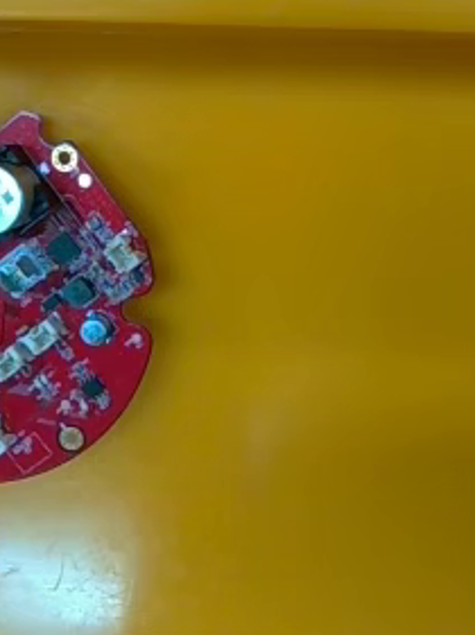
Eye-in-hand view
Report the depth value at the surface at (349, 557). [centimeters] around 25.5 centimeters
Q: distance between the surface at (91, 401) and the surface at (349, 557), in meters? around 0.090 meters
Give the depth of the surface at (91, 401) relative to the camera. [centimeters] around 21.9 centimeters
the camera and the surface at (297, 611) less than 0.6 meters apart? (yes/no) yes
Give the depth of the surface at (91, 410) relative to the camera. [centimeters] around 22.0 centimeters
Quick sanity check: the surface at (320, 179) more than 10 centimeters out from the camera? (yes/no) yes
